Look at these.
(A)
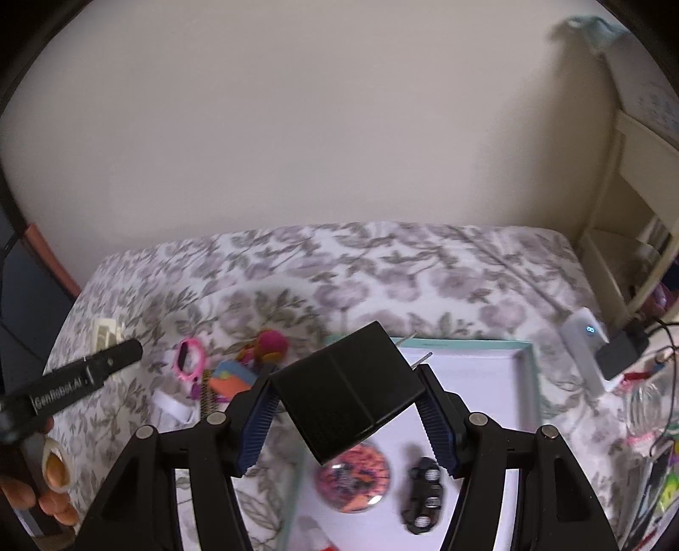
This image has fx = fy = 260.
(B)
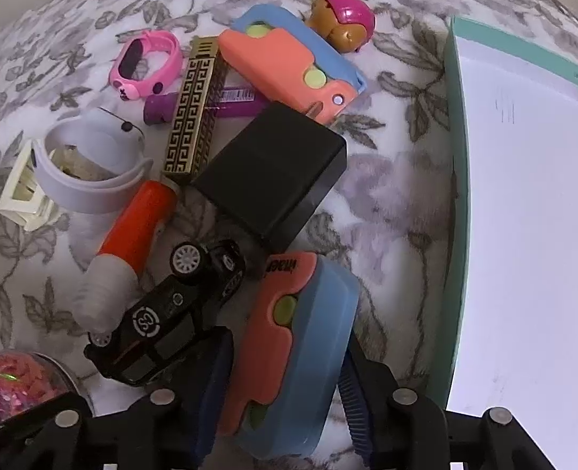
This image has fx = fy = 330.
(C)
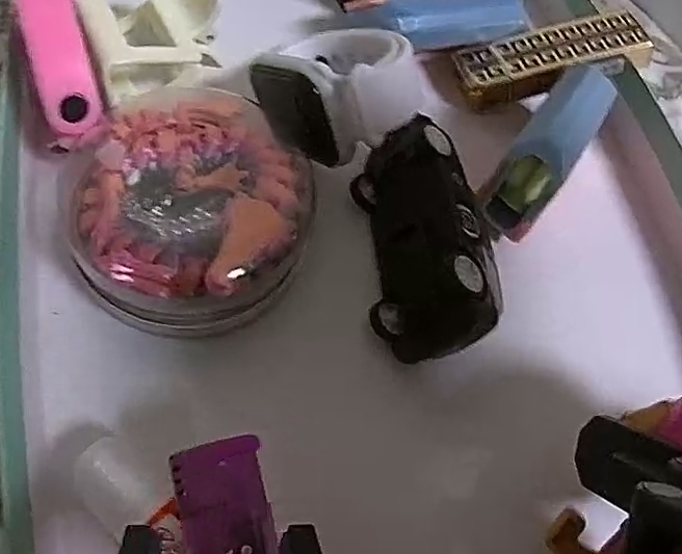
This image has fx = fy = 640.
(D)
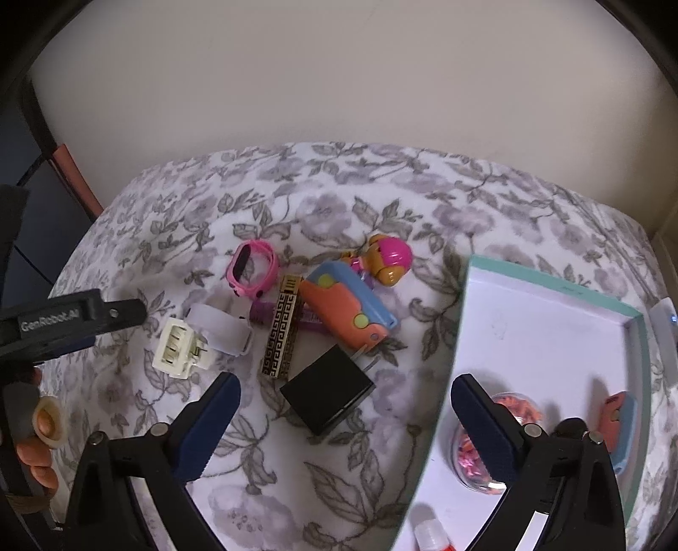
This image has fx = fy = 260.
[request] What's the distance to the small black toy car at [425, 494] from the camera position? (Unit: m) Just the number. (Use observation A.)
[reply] 0.166
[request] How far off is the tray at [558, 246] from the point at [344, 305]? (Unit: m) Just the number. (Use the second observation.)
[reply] 0.122
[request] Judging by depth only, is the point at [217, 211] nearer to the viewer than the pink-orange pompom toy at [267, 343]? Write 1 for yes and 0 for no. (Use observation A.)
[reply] 0
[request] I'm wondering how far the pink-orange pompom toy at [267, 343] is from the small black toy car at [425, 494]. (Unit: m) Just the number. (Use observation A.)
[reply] 0.222
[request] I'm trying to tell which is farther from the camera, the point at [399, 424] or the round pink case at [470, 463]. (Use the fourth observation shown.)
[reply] point at [399, 424]
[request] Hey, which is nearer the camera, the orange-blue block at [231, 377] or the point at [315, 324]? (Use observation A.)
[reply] orange-blue block at [231, 377]
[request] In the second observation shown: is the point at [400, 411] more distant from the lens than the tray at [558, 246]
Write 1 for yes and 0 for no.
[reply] 0
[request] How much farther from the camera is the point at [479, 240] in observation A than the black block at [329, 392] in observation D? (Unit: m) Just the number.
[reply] 0.213
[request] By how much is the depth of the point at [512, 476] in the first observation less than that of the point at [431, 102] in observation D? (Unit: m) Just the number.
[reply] 0.118
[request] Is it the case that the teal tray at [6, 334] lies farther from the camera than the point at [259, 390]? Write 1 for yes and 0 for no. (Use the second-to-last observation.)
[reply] 0
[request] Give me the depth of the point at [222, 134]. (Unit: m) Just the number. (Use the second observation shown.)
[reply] 0.167
